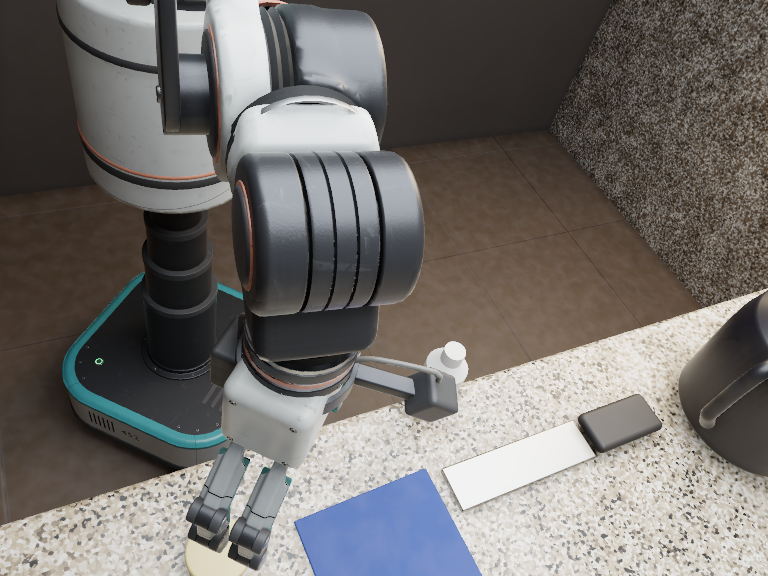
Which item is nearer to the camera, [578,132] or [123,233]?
[123,233]

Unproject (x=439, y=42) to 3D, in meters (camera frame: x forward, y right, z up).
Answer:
(2.308, 0.201, 0.887)

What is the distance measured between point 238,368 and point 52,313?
1.713 metres

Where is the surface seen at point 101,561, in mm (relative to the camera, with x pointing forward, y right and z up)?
(672, -297, -288)

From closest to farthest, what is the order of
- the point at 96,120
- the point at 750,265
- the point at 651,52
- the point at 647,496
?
the point at 647,496
the point at 96,120
the point at 750,265
the point at 651,52

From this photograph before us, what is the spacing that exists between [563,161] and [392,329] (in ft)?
4.280

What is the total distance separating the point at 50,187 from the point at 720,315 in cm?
198.4

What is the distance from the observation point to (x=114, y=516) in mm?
703

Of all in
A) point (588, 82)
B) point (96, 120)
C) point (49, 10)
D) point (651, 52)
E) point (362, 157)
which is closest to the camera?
point (362, 157)

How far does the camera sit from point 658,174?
2.475m

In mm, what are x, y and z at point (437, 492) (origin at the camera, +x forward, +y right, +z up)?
(795, 67, -255)

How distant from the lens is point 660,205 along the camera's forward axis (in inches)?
98.25

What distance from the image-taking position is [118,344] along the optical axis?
5.170ft

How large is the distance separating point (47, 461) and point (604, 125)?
2341 mm

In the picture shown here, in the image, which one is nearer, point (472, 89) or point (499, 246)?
point (499, 246)

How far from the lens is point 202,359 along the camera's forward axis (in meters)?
1.558

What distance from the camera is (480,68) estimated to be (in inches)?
98.09

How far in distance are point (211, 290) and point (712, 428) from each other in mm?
1021

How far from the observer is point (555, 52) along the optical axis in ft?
8.520

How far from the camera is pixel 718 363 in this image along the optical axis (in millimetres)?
888

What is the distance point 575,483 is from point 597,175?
2156 millimetres

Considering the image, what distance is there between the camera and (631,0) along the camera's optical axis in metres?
2.427

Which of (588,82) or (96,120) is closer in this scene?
(96,120)
